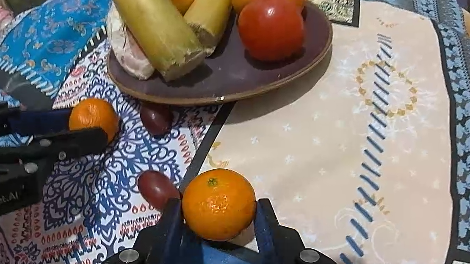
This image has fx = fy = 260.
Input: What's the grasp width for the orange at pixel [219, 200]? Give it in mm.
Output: 32mm.
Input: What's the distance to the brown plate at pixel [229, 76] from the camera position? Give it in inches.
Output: 7.3in.
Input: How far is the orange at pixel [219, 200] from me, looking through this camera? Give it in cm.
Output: 10.8cm.
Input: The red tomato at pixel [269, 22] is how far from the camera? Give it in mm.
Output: 156mm.
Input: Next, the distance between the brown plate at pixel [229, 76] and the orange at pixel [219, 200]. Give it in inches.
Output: 4.2in.
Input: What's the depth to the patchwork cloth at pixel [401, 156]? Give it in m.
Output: 0.140m.
